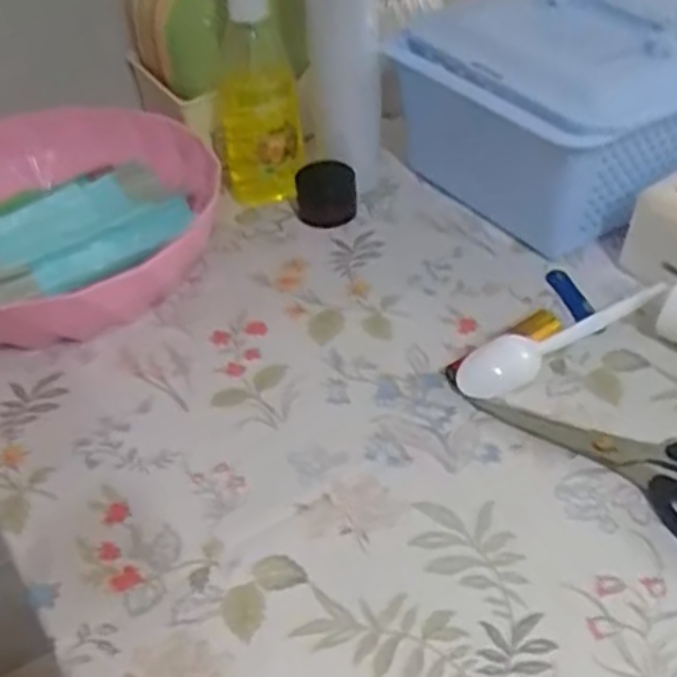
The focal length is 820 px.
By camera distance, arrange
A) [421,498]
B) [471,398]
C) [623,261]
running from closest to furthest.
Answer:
[421,498] < [471,398] < [623,261]

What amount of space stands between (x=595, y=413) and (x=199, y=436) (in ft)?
0.73

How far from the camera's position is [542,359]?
1.587 feet

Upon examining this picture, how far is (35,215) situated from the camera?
21.96 inches

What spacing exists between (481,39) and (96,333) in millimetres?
327

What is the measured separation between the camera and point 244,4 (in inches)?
21.57

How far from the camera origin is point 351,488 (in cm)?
43.0

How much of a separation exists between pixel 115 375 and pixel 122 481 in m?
0.08

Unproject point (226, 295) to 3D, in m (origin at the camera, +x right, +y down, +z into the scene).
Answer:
(-0.074, -0.028, 0.539)

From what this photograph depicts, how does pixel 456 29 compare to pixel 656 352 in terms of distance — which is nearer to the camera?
pixel 656 352

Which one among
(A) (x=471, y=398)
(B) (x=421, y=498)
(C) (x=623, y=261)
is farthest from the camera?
(C) (x=623, y=261)

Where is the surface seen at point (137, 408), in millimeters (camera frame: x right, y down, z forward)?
(-119, 41, 480)

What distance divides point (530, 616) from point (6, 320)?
1.087 feet

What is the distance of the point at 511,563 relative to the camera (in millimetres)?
393

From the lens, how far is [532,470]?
43.0 centimetres

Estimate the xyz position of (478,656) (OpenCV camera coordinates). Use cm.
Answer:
(6.2, 14.0, 36.0)

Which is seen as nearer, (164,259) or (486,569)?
(486,569)

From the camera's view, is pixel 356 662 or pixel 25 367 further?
pixel 25 367

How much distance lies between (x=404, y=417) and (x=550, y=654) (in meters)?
0.15

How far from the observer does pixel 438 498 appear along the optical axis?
419 millimetres

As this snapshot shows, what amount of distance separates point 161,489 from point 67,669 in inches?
4.08

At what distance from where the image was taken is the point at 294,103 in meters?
0.59

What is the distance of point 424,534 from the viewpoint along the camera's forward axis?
40.6cm
